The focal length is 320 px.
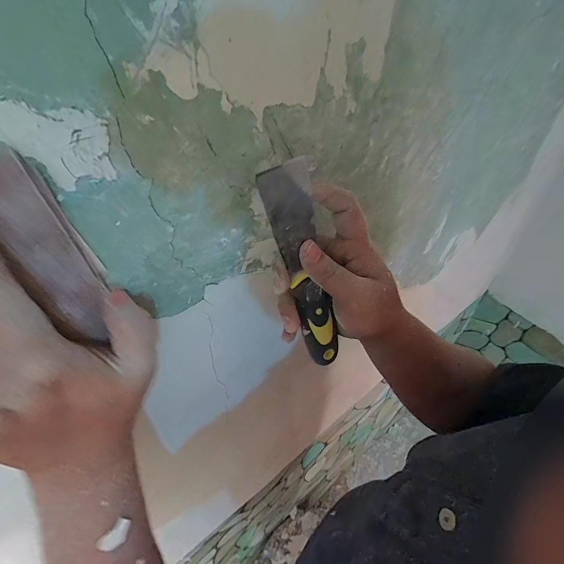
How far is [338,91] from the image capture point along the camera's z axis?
0.23m

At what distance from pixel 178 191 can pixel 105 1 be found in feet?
0.30

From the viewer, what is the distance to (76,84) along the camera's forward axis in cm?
14.1

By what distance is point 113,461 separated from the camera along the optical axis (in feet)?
0.69

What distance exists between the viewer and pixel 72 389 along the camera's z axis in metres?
0.18

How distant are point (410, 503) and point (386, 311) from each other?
5.50 inches

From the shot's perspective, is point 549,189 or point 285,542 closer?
point 549,189

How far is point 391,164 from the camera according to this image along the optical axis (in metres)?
0.33

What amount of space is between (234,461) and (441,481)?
2.306 feet

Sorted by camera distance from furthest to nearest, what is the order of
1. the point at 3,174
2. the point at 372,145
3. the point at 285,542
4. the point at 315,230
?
1. the point at 285,542
2. the point at 372,145
3. the point at 315,230
4. the point at 3,174

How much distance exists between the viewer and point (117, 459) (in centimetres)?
21.4

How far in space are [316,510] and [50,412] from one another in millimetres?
1455

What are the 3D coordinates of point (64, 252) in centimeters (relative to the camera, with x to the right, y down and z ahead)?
(-11.9, -1.6, 17.5)

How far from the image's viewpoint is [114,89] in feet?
0.49

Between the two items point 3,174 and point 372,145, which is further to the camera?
point 372,145

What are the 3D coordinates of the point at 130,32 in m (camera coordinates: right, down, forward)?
(-0.067, -0.111, 0.142)

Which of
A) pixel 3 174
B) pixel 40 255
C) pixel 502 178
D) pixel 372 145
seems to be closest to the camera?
pixel 3 174

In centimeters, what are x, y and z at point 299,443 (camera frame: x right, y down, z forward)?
(4.7, 44.0, 87.1)

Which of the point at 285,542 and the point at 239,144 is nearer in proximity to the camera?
the point at 239,144

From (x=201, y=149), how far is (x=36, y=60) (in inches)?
3.24

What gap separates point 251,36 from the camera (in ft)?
0.59

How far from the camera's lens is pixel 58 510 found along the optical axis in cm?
19.7

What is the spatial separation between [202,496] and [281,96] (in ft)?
2.82
